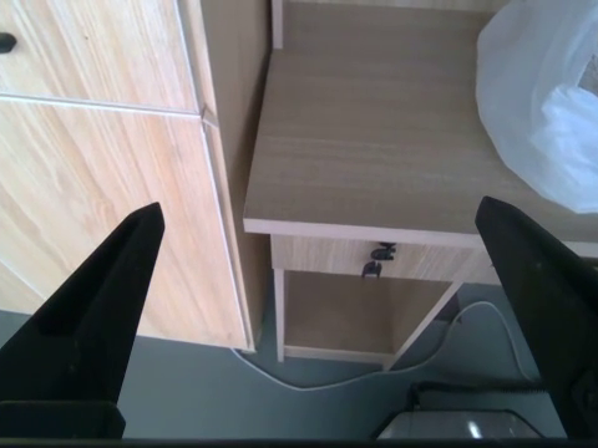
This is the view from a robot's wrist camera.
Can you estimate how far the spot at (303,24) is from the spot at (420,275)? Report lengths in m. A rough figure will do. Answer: 0.46 metres
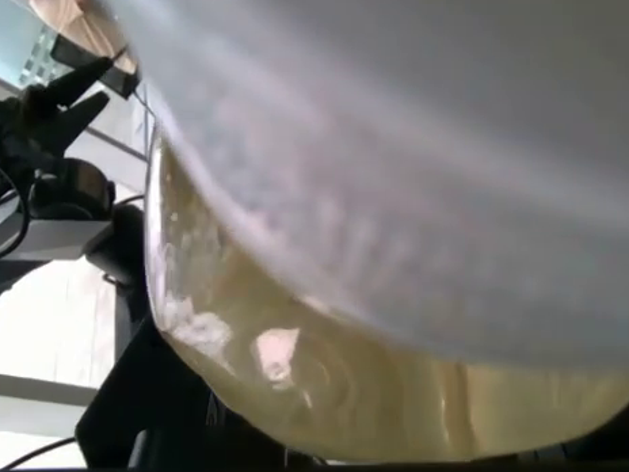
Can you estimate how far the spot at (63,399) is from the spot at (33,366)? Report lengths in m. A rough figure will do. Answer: 0.21 metres
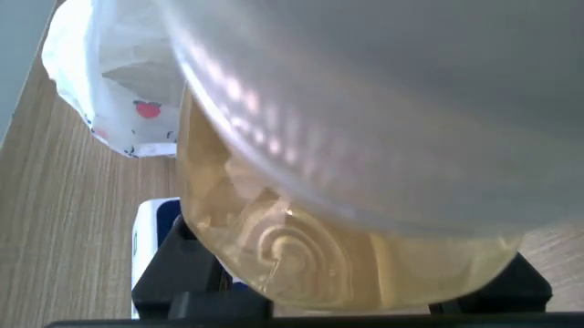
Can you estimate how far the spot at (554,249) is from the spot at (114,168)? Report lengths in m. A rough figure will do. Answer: 0.45 metres
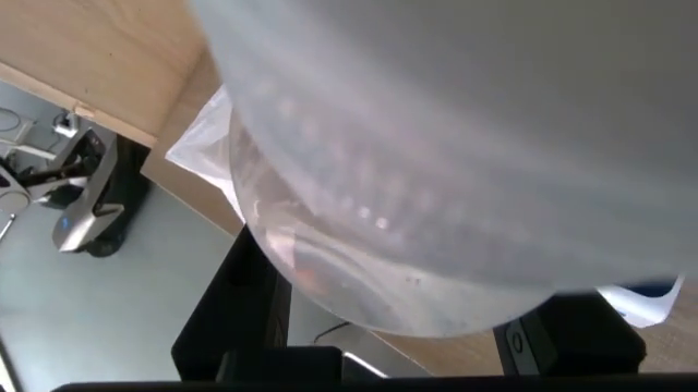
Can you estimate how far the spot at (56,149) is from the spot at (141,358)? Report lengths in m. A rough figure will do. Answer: 1.34 metres
